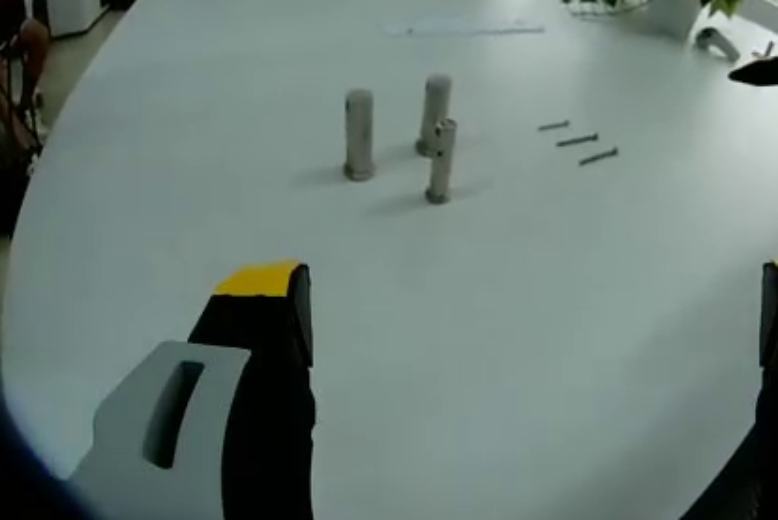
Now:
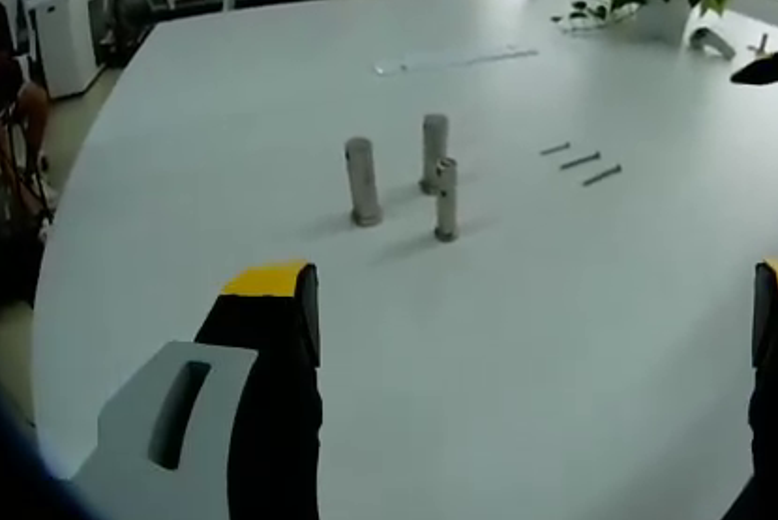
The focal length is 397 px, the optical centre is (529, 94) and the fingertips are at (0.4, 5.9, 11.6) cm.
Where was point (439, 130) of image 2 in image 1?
[442, 92]
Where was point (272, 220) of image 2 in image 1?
[264, 168]
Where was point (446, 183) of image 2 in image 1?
[444, 144]
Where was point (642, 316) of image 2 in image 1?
[628, 299]
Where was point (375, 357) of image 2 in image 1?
[358, 314]
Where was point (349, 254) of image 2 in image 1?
[340, 208]
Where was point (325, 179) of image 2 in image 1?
[321, 131]
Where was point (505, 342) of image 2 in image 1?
[489, 311]
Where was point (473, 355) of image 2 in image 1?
[456, 321]
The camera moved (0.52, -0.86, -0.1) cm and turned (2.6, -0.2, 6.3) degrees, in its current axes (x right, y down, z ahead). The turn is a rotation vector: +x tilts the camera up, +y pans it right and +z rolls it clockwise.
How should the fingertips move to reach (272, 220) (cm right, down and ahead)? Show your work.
In image 1: (264, 168)
Lens distortion: too large to triangulate
Depth ≈ 24.4 cm
Right of the camera ≈ -19.5 cm
Down from the camera ≈ 9.5 cm
From the fingertips = (right, down, depth) − fingertips = (-19.5, 9.5, 24.4) − (0.4, 5.9, 11.6) = (-19.9, 3.6, 12.8) cm
Between the fingers? no
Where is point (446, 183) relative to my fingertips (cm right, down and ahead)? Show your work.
In image 1: (444, 144)
Lens distortion: too large to triangulate
Depth ≈ 24.7 cm
Right of the camera ≈ -5.3 cm
Down from the camera ≈ 5.7 cm
From the fingertips = (right, down, depth) − fingertips = (-5.3, 5.7, 24.7) − (0.4, 5.9, 11.6) = (-5.7, -0.2, 13.1) cm
Between the fingers? no
